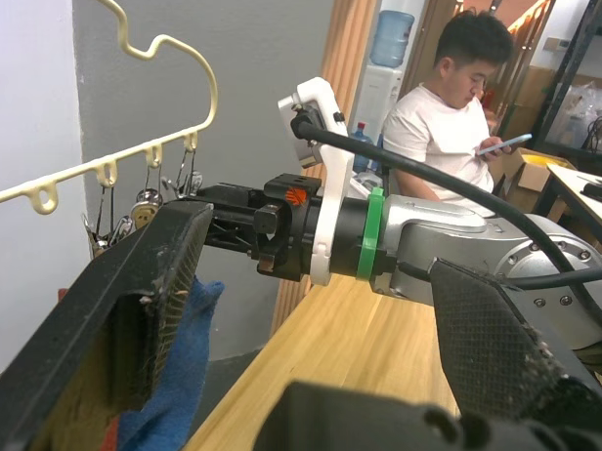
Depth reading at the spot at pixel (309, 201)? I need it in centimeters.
21.4cm.
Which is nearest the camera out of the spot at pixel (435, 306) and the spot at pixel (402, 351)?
The spot at pixel (435, 306).
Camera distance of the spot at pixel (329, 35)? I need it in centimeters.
50.3cm.
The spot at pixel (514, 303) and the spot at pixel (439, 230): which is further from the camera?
The spot at pixel (439, 230).
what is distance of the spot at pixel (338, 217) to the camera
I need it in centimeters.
21.1cm.
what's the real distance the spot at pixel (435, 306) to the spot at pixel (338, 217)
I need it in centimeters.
11.3cm.
